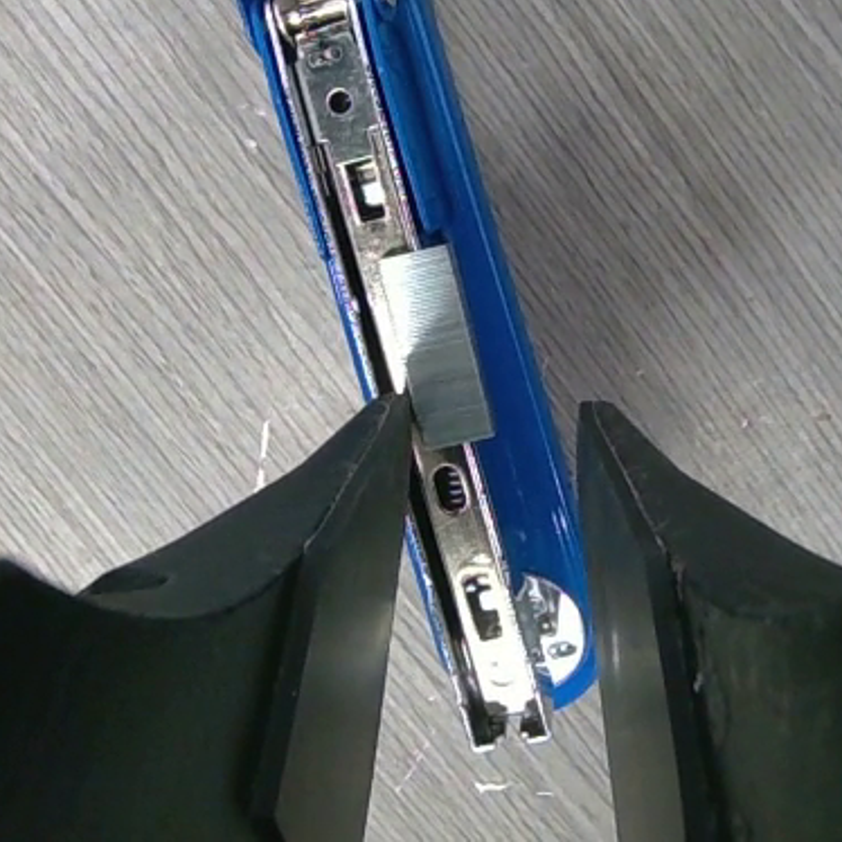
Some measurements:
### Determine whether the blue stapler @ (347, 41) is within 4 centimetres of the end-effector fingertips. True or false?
False.

